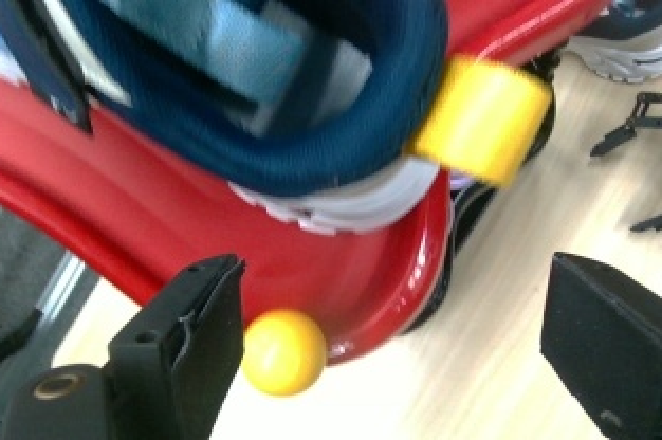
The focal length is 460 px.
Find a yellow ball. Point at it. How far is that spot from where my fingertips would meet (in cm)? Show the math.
Where the fingertips would meet: pixel (388, 284), depth ≈ 11.4 cm
Yellow ball: pixel (284, 352), depth ≈ 15.7 cm
Ahead = object depth - fingertip depth = 15.7 - 11.4 = 4.3 cm
Right of the fingertips ≈ -3.2 cm
Down from the fingertips ≈ 2.6 cm
Straight-line distance = sqrt(ahead^2 + right^2 + down^2) = sqrt(4.3^2 + (-3.2)^2 + 2.6^2) = 6.0 cm
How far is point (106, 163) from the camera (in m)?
0.172
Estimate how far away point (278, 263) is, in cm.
18.8
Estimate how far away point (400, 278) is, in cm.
18.3
